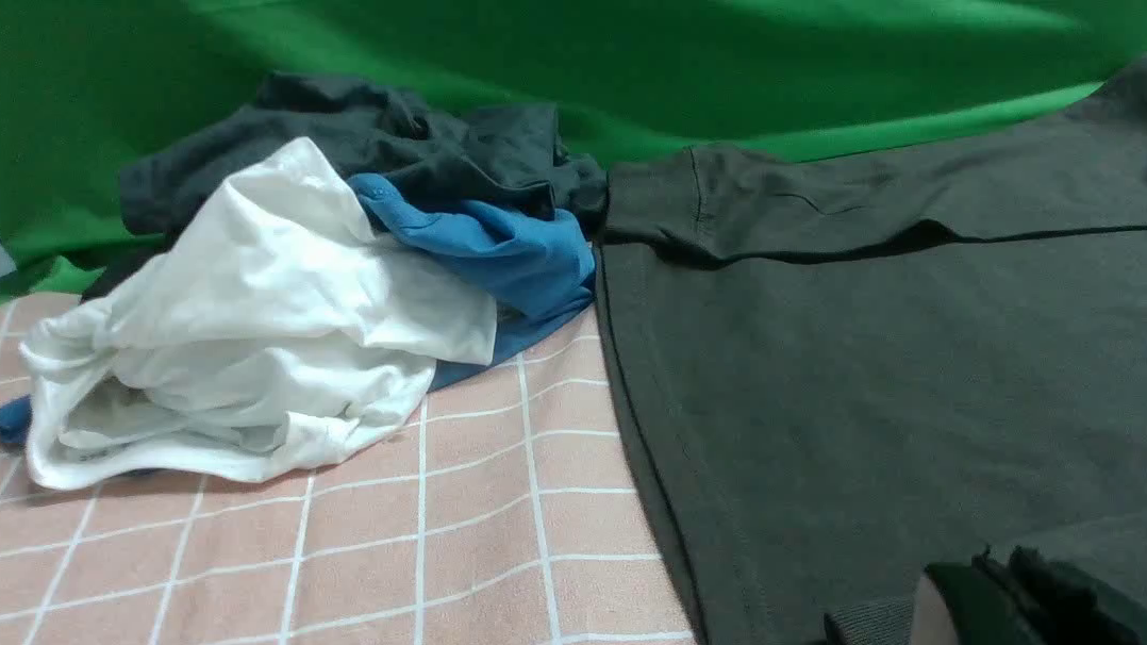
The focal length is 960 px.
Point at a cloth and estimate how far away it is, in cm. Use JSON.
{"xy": [245, 365], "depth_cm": 41.6}
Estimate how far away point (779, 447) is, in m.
0.398
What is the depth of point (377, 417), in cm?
43.7
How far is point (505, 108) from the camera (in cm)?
57.4
